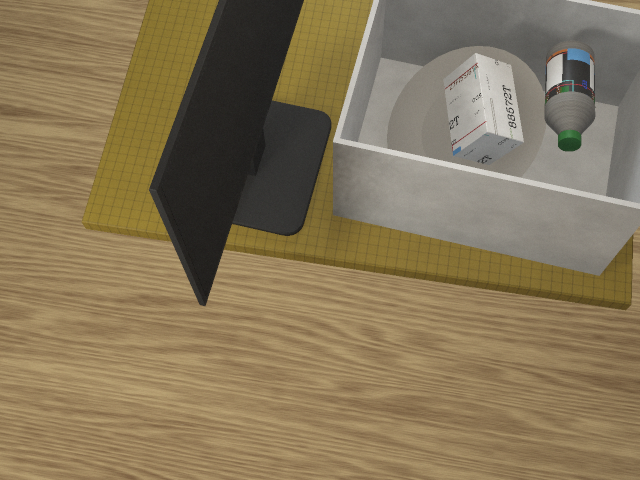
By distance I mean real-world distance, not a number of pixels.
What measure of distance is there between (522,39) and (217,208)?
0.538 m

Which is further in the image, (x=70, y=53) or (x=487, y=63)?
(x=70, y=53)

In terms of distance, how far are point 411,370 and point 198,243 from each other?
3.262 ft

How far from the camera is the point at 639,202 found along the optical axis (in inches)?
42.35

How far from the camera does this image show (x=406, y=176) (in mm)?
1116

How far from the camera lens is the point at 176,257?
201.0 centimetres

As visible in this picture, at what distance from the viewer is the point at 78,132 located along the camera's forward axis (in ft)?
7.048

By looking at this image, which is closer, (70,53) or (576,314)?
(576,314)

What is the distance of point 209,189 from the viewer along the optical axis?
3.289 feet

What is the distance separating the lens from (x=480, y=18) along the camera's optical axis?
124.4cm

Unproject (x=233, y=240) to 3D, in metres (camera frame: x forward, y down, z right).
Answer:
(1.271, 0.001, -0.129)

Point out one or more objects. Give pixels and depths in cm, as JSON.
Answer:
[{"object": "bottle", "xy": [570, 92], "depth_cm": 113.1}, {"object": "box", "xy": [482, 110], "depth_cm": 113.4}]

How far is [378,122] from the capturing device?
4.410 feet

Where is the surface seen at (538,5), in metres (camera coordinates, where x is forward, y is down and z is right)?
(1.189, -0.327, 0.305)

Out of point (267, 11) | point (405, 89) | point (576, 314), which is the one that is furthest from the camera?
point (576, 314)

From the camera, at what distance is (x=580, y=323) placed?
193.3cm

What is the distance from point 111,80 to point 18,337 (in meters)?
0.705

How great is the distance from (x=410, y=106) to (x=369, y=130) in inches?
3.10
